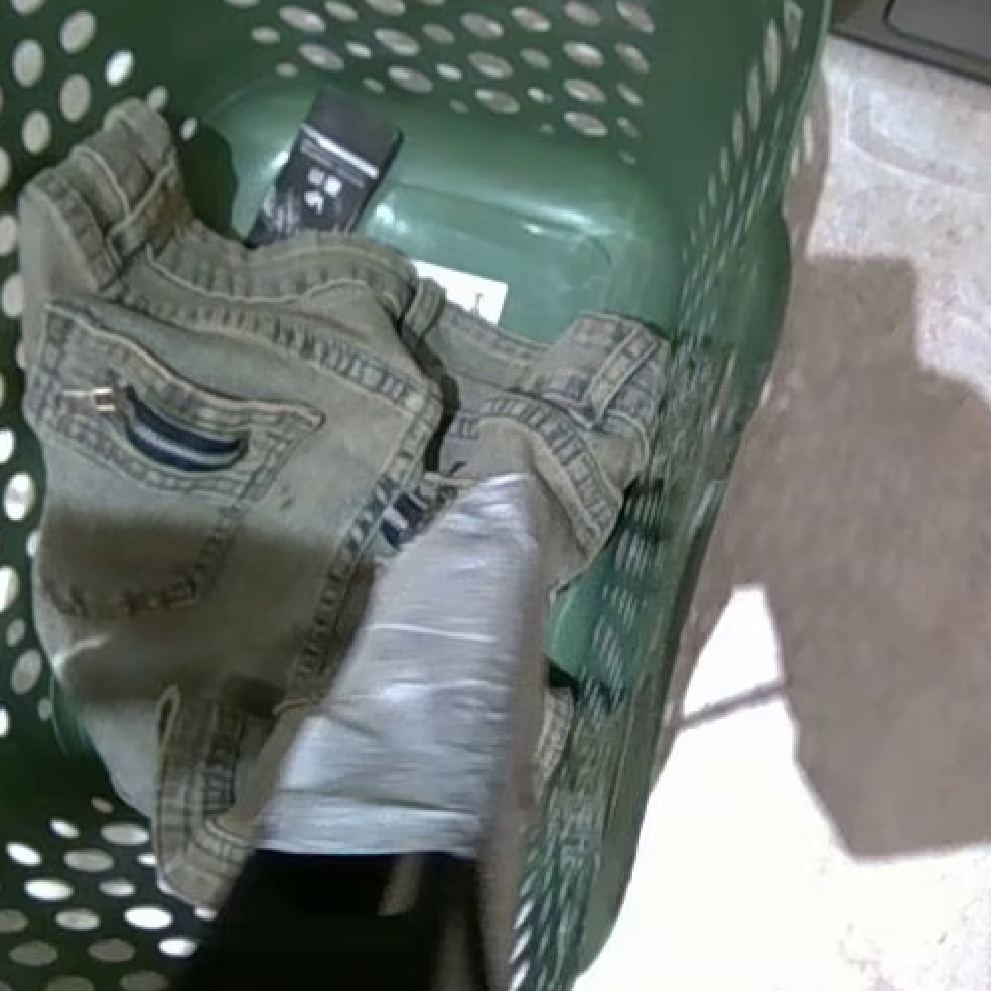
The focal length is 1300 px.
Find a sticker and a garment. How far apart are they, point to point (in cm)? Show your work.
Sticker: at (474, 291), depth ≈ 57.4 cm
Garment: at (268, 401), depth ≈ 49.6 cm
Difference across the image ≈ 8.9 cm
Depth difference = 57.4 − 49.6 = 7.8 cm
Distance = √(difference across the image² + depth difference²) = √(8.9² + 7.8²) = 11.8 cm
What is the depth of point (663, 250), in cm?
55.2
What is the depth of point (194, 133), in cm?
53.9
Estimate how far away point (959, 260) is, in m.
0.585
